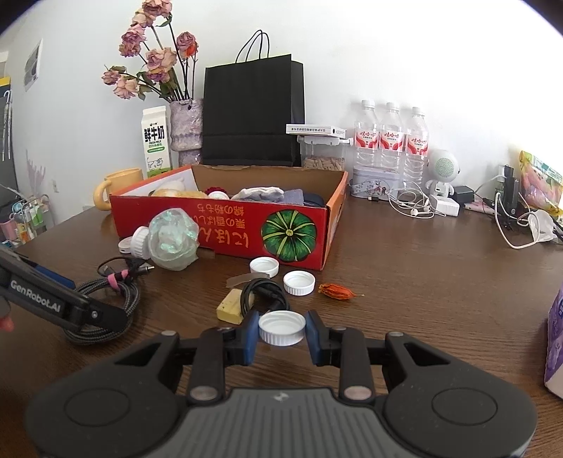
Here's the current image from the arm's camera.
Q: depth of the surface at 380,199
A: 53.4 centimetres
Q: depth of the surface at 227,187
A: 51.7 centimetres
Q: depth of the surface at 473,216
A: 48.0 centimetres
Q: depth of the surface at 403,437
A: 3.9 centimetres
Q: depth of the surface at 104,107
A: 81.5 centimetres
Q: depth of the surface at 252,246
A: 29.2 centimetres
